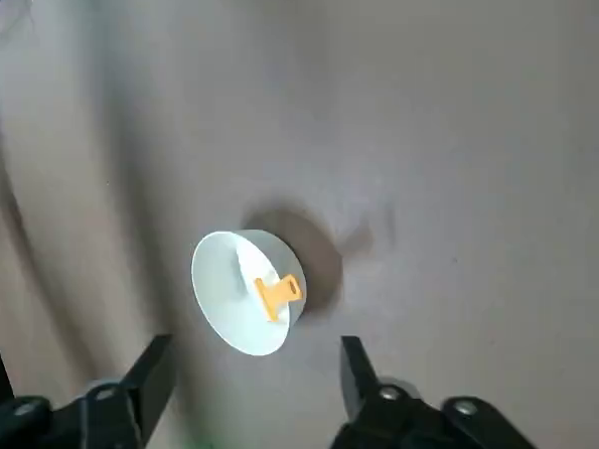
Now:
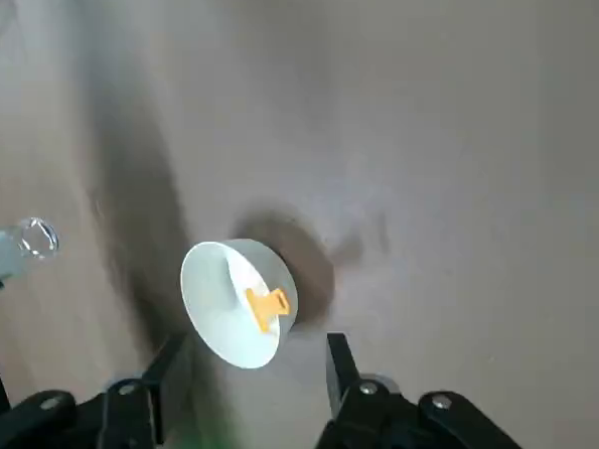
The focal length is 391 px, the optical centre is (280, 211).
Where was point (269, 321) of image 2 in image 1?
[278, 310]
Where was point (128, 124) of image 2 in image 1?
[140, 119]
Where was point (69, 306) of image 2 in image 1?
[79, 299]
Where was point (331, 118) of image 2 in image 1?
[341, 112]
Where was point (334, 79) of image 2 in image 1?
[344, 74]
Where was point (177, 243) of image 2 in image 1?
[189, 235]
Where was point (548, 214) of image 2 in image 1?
[549, 204]
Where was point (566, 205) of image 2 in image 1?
[567, 195]
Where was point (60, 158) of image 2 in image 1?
[72, 153]
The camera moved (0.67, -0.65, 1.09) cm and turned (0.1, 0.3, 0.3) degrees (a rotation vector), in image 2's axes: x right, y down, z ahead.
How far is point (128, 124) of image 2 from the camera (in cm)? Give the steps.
In image 1: (140, 119)
Lens distortion: small
Without the rotation = (140, 119) rotated by (-0.1, -0.3, -0.3) degrees = (137, 120)
Disparity in x = 137 - 128 = 9 px, too small to triangulate
Depth: about 43.6 cm
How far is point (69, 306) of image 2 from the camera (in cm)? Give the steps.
In image 1: (79, 299)
Lens distortion: small
Without the rotation = (79, 299) rotated by (-0.1, -0.3, -0.3) degrees = (77, 301)
Disparity in x = 77 - 69 = 8 px, too small to triangulate
Depth: about 68.5 cm
